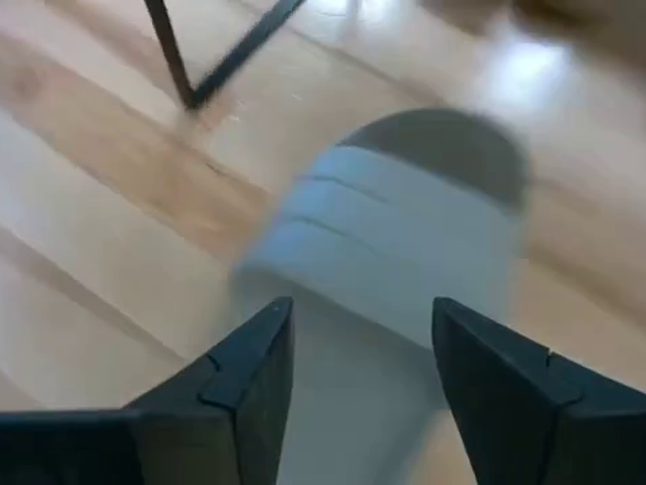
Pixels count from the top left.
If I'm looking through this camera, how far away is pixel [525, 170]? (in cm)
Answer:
23.3 cm
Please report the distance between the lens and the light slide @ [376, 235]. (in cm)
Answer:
19.3 cm
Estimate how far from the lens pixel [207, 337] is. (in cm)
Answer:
19.5 cm
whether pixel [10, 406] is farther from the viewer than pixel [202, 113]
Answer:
nope
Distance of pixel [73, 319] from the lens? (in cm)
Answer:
19.5 cm
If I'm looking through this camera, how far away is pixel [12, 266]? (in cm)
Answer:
20.3 cm
